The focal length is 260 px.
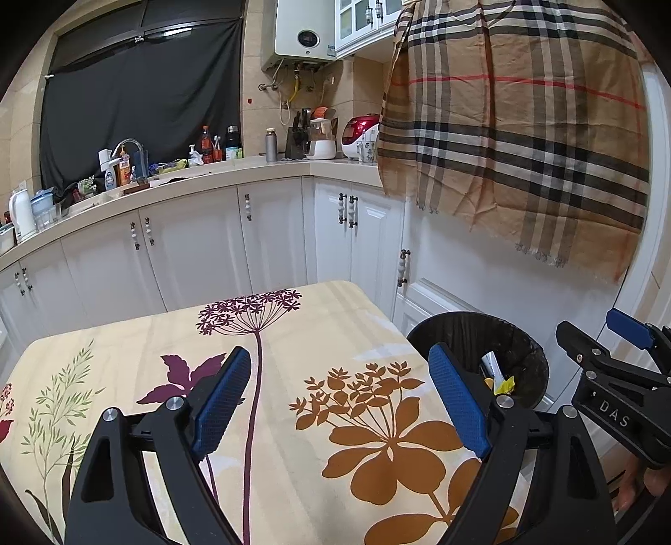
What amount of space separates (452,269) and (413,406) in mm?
464

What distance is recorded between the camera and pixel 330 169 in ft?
3.102

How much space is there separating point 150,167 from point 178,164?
184 millimetres

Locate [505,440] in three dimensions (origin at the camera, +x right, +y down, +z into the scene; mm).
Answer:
(48, 45, 51)

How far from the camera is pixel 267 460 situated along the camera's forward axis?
181mm

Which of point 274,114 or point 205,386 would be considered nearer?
point 205,386

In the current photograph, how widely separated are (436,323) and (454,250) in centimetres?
21.0

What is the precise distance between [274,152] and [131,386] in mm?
1495

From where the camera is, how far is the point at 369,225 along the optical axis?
86.6cm

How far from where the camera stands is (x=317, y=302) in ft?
1.311

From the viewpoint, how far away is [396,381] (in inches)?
10.25

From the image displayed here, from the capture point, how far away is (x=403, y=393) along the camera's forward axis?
0.247 metres

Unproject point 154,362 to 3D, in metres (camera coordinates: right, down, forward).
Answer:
(-0.251, 0.110, 0.270)

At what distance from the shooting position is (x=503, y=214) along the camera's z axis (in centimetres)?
40.0

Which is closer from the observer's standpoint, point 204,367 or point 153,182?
point 204,367

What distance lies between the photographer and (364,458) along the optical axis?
7.29 inches

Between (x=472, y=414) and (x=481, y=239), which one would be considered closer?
(x=472, y=414)
